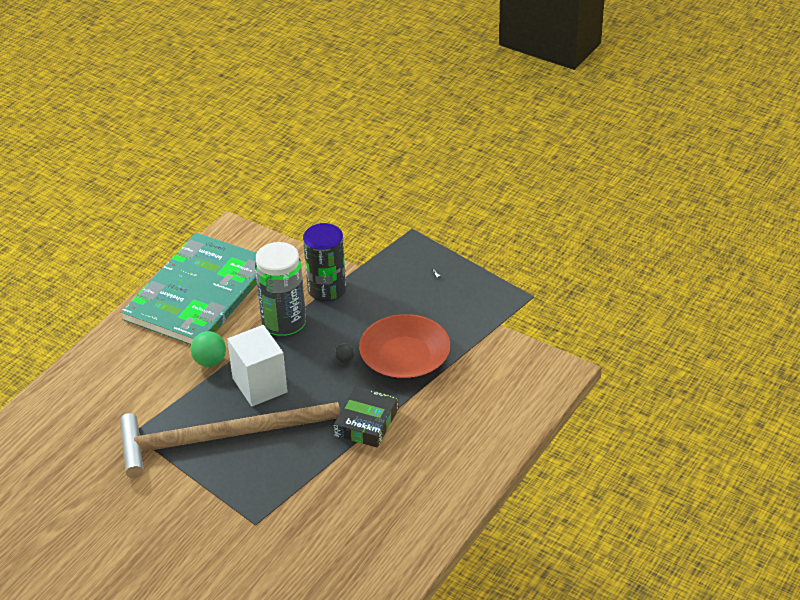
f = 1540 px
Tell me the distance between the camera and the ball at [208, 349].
245 cm
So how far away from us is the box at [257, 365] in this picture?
237 cm
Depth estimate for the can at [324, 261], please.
253 cm
